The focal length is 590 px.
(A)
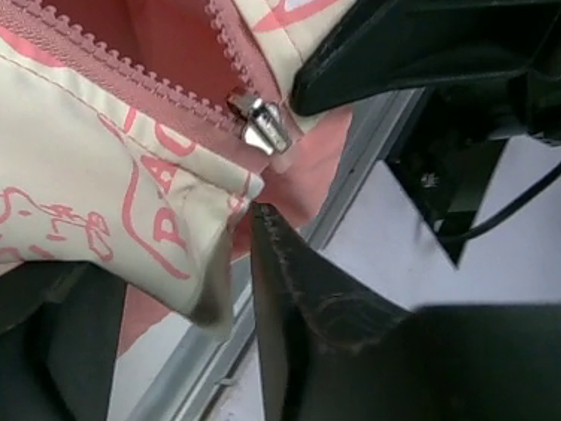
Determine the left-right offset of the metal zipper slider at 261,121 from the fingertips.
Right by 1.7 centimetres.

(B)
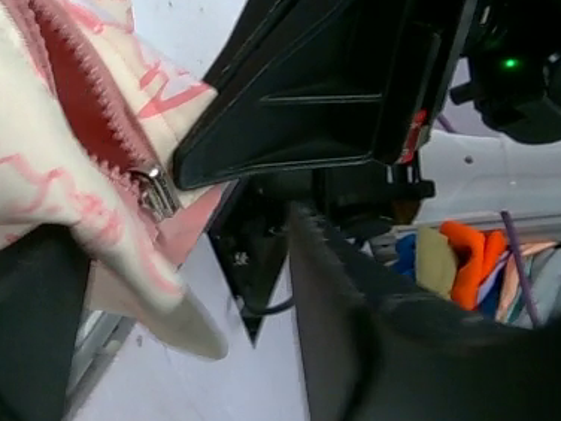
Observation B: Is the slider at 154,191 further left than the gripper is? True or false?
True.

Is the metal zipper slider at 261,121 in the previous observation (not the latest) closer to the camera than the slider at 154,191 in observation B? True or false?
True.

